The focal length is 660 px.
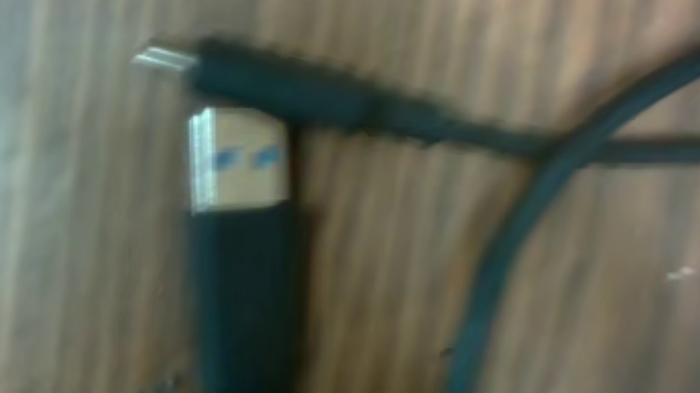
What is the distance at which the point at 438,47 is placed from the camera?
0.328ft

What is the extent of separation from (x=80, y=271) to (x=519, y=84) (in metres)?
0.070

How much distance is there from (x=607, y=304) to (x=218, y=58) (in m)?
0.069

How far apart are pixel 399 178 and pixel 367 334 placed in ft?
0.078

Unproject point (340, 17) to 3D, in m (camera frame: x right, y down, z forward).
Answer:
(-0.002, -0.026, 0.097)

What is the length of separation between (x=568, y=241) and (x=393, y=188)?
0.028 meters

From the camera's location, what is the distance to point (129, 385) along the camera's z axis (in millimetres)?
94

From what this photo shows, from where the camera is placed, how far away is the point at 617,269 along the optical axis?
10.7 centimetres

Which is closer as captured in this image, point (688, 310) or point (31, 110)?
point (31, 110)

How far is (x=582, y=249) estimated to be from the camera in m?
0.106

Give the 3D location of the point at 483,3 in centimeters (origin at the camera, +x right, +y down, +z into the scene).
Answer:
(1.9, -2.8, 10.1)

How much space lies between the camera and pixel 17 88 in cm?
8.9

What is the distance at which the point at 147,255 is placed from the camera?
93mm

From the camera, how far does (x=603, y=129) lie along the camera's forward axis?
10.4 centimetres

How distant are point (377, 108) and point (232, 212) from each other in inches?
1.01

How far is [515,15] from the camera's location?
10.2 centimetres

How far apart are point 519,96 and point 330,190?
0.102 feet

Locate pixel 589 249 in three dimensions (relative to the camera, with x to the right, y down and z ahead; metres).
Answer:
(0.035, 0.008, 0.106)

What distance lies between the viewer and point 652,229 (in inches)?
4.25
